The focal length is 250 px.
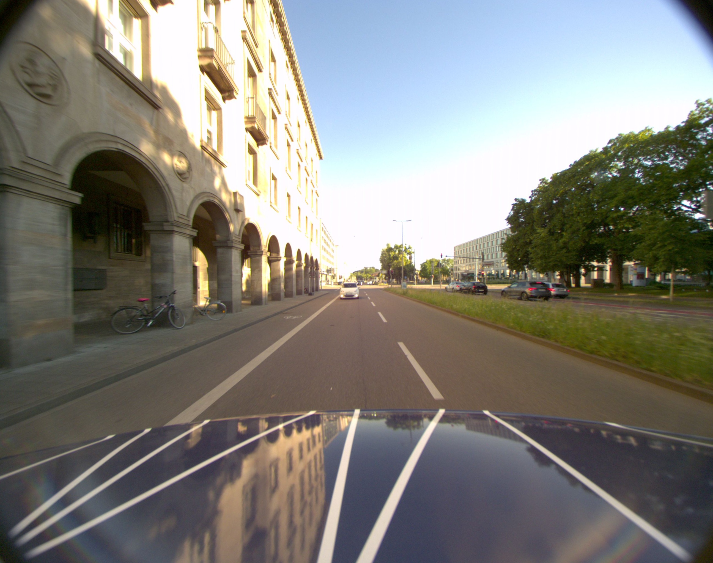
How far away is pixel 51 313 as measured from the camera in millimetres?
4667

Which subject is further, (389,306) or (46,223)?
(389,306)

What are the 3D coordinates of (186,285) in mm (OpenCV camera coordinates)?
(-5705, 53, 8352)

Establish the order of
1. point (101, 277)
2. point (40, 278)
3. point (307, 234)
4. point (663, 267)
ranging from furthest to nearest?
point (307, 234) → point (663, 267) → point (101, 277) → point (40, 278)

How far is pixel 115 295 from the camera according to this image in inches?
374

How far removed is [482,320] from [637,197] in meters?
21.7

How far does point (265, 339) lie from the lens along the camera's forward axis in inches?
295

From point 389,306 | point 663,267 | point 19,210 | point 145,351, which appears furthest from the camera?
point 663,267

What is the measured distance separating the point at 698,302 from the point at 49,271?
3271cm

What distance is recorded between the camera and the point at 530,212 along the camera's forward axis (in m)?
32.7

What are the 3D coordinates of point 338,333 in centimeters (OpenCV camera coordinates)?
(-63, 158, 801)

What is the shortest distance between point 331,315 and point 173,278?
6.64 metres

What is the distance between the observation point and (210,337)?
724cm

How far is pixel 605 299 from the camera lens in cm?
2152

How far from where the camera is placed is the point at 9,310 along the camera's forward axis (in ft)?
13.5

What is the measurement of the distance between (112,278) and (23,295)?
20.2 feet

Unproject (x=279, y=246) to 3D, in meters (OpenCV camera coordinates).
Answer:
(-5.71, -2.78, 18.26)

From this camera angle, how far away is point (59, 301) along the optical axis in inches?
189

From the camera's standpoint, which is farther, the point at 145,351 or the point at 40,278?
the point at 145,351

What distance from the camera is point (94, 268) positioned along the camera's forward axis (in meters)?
8.73

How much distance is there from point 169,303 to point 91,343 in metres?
1.87

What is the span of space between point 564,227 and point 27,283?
140ft

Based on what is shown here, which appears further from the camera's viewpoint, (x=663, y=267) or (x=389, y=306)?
(x=663, y=267)
